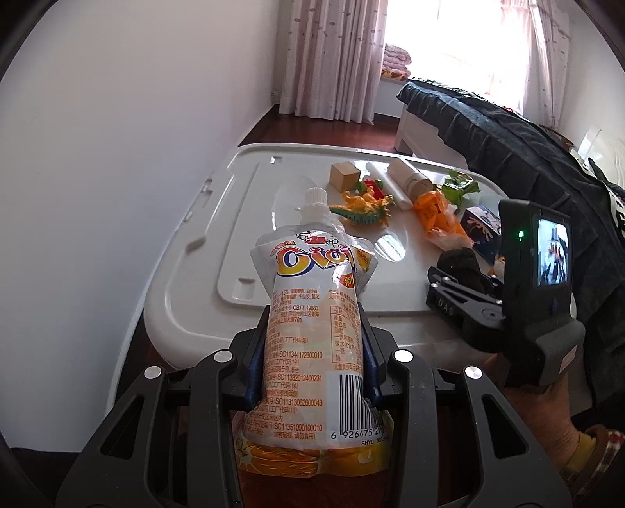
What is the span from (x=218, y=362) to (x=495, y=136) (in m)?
0.812

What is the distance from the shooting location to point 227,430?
0.049 m

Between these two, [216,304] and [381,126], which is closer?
[216,304]

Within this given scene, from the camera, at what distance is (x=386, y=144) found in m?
1.562

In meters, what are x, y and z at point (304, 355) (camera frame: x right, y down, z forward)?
(-0.003, 0.033, 0.075)

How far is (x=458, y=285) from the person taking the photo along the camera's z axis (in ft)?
0.613

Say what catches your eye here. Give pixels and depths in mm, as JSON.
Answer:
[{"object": "drink pouch", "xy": [312, 332], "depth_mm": 80}]

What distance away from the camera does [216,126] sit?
0.800 m

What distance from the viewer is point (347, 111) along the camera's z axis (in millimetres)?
1751

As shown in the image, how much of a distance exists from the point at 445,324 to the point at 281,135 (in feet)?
5.227

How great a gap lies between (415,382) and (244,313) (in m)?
0.178

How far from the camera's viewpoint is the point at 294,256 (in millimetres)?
101

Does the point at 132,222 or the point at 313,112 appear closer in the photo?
the point at 132,222

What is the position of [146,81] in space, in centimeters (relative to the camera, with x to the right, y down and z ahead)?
(-38.6, -39.8, 33.9)

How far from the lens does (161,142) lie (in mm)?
487

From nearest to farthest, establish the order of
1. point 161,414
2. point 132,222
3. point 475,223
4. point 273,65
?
point 161,414 < point 475,223 < point 132,222 < point 273,65

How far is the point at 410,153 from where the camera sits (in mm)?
1404

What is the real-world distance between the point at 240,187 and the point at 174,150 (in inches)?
15.71
